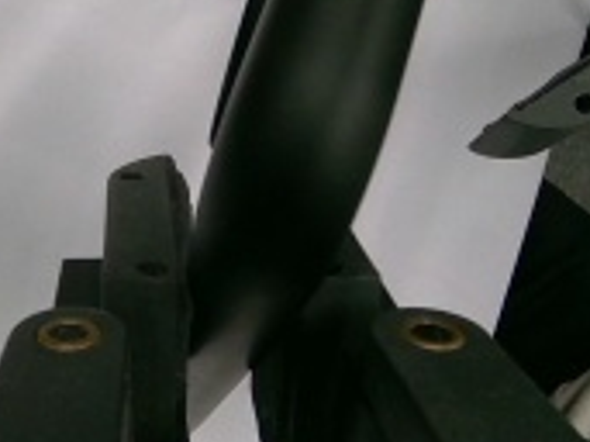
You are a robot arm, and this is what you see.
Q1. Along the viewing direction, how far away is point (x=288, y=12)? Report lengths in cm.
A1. 6.7 cm or so.

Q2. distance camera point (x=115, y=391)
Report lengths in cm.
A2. Maybe 6.6 cm.

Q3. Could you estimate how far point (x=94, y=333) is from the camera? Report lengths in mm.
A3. Approximately 74 mm.

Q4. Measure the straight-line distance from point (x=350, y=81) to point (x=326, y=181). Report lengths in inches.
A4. approx 0.4 in

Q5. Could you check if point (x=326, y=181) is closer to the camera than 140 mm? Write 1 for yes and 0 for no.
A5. 1

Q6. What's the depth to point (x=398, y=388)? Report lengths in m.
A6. It's about 0.071 m away.

